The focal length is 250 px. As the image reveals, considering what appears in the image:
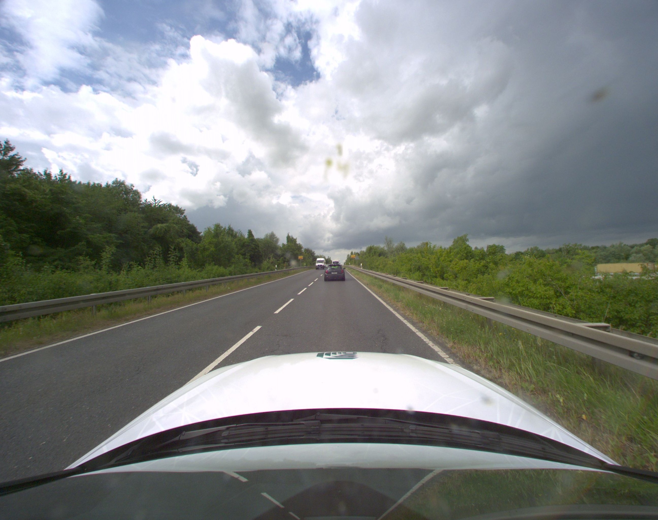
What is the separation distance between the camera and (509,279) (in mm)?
6903

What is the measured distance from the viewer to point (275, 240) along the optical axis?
238 feet

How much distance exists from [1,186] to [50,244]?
4694 mm

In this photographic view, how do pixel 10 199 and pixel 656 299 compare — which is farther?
pixel 10 199

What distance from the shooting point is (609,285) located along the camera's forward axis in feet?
15.4

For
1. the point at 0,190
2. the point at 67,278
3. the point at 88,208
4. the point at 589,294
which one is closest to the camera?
the point at 589,294

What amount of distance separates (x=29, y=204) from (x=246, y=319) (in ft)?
75.1

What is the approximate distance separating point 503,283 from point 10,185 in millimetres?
30559

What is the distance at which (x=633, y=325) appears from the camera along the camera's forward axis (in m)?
4.35

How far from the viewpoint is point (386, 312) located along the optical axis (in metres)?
7.33

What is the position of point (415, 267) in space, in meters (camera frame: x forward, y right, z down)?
(15.64, 5.22, 0.56)

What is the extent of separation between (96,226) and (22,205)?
4568 mm

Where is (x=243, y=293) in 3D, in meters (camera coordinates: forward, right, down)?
(12.59, -4.61, 1.77)

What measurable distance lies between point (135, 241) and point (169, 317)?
89.1ft

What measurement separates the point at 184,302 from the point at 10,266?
4580mm

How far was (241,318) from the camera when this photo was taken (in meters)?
6.90

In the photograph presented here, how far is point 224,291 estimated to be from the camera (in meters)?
13.3

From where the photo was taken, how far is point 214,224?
2225 centimetres

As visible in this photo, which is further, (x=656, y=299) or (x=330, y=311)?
(x=330, y=311)

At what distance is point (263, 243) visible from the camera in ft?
189

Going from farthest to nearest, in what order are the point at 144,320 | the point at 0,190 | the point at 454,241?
the point at 454,241 > the point at 0,190 > the point at 144,320

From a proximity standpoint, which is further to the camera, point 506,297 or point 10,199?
point 10,199

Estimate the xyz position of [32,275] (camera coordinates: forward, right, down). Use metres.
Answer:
(8.09, -9.89, 0.54)
